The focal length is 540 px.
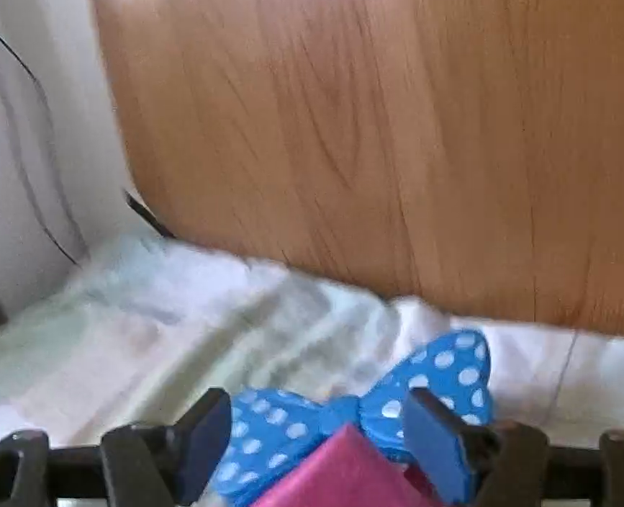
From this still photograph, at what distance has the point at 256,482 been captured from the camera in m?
0.237

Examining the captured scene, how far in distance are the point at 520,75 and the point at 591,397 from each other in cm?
17.7

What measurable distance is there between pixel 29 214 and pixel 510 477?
28.02 inches

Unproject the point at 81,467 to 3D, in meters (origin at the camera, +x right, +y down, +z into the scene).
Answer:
(-0.039, 0.035, 0.079)

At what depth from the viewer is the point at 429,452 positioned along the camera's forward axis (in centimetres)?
10.8

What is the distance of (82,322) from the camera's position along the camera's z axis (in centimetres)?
47.3

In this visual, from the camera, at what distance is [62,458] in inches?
3.12

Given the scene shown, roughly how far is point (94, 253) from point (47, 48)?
0.827 ft

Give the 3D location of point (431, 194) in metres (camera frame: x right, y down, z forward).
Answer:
(0.075, -0.038, 0.329)

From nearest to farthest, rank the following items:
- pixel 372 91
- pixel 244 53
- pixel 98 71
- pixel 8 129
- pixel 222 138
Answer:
pixel 372 91
pixel 244 53
pixel 222 138
pixel 98 71
pixel 8 129

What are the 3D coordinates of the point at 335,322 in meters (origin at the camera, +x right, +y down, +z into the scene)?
(0.016, 0.050, 0.381)

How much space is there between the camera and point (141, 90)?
45.7 centimetres

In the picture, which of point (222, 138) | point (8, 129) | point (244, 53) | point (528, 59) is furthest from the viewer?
point (8, 129)

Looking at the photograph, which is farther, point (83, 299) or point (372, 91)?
point (83, 299)

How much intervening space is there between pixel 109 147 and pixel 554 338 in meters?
0.472

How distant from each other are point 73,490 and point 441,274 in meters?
0.310

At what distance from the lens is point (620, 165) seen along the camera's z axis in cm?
24.7

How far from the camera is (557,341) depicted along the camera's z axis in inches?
12.02

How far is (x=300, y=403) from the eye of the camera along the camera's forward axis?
0.276 metres

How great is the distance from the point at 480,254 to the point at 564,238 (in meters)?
0.059

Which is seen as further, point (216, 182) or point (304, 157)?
point (216, 182)

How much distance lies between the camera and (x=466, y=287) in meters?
0.352

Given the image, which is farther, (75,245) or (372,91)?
(75,245)
